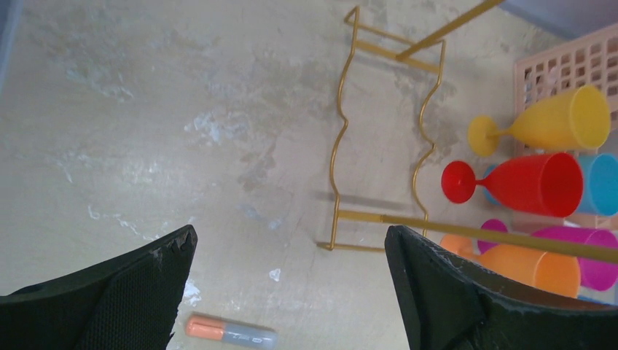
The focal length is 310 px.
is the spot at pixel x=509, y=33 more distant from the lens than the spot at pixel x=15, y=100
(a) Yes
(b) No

a

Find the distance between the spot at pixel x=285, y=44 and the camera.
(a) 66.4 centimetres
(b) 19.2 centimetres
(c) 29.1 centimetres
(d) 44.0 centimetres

d

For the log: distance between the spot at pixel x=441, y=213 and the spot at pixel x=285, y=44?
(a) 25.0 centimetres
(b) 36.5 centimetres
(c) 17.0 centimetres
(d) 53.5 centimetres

b

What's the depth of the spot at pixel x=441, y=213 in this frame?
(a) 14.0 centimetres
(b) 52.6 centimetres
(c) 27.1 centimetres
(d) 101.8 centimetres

b

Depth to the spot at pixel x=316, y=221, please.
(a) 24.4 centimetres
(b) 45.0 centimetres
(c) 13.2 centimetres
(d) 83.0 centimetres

b

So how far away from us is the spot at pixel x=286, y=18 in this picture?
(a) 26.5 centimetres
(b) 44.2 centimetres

b

